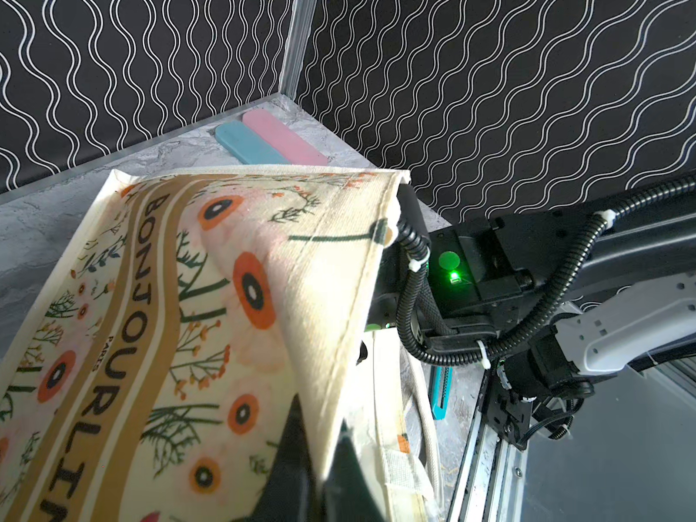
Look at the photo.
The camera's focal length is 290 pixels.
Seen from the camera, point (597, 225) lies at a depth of 171 millimeters.
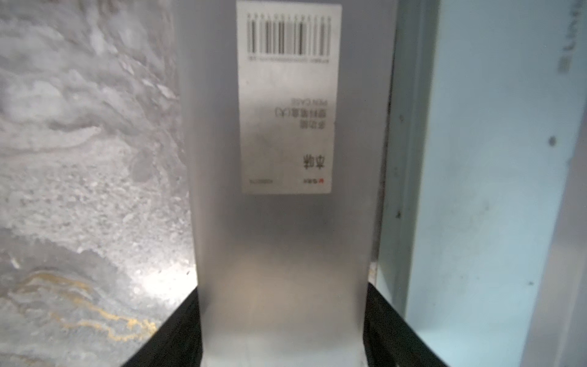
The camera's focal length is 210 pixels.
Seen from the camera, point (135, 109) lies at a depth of 89 millimeters.
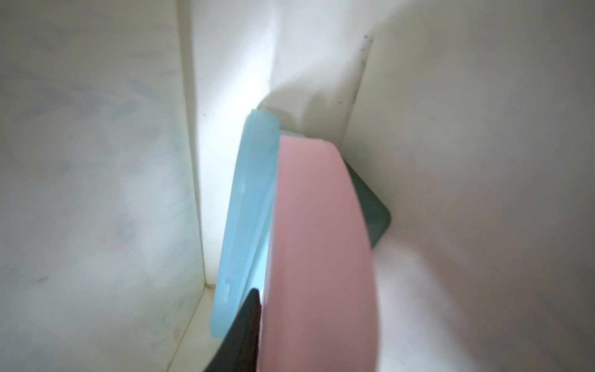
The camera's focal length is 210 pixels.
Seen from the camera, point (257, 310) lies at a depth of 82 millimeters.
